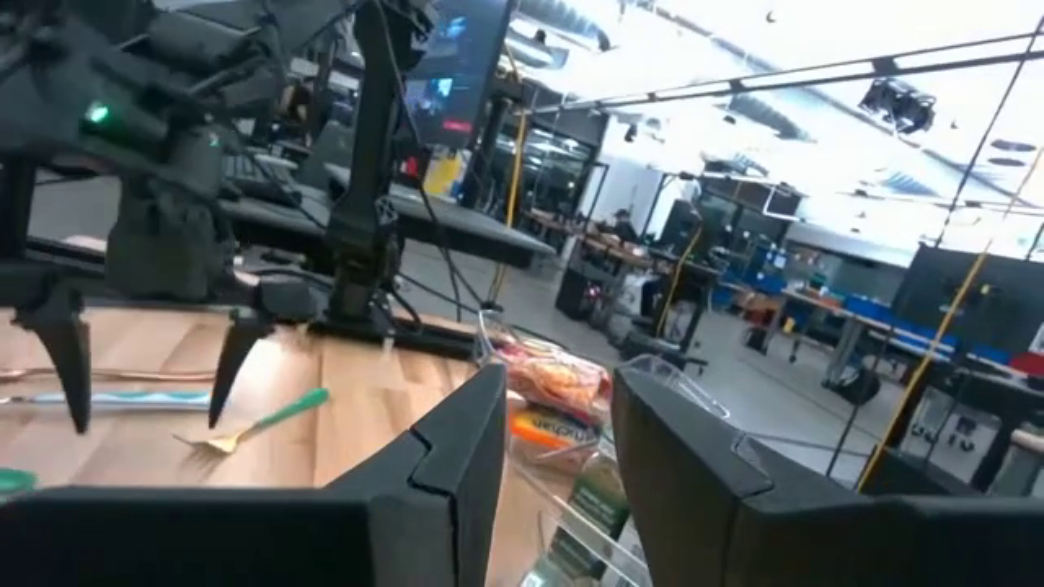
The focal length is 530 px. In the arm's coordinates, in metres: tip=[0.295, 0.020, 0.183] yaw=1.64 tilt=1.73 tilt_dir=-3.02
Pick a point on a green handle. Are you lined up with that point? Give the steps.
Green handle: at (317, 397)
Where the gripper would land if lowered straight down: below the picture
Offset right in the picture ~ -0.132 m
Offset up in the picture ~ 0.340 m
Picture right, in the arm's axes = (cos(yaw), sin(yaw)) = (cos(1.64), sin(1.64)) = (-0.069, 0.998)
Picture up, in the arm's axes = (-sin(yaw), cos(yaw)) = (-0.998, -0.069)
Move = offset right * picture right + offset up * picture up = -0.132 * (-0.069, 0.998) + 0.340 * (-0.998, -0.069) = (-0.330, -0.155) m
Goal = tip + move = (0.295, 0.020) + (-0.330, -0.155) = (-0.035, -0.135) m
Distance to move = sqrt((-0.330)**2 + (-0.155)**2) = 0.365 m
Lined up (within 0.02 m)? 0.365 >= 0.02, so no
